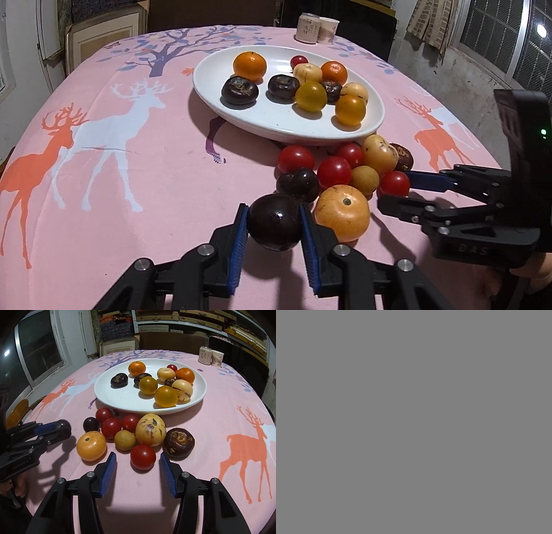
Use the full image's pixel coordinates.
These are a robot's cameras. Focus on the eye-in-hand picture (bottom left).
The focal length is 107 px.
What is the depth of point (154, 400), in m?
0.196
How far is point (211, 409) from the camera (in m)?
0.178
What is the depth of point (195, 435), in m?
0.146
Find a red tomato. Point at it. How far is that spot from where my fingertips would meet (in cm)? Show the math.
Where the fingertips would meet: pixel (139, 456), depth ≈ 12.9 cm
Red tomato: pixel (143, 456), depth ≈ 11.2 cm
Forward = object depth - fingertip depth = 11.2 - 12.9 = -1.7 cm
Right of the fingertips ≈ 0.4 cm
Down from the fingertips ≈ -0.5 cm
Straight-line distance = √(forward² + right² + down²) = √((-1.7)² + 0.4² + (-0.5)²) = 1.8 cm
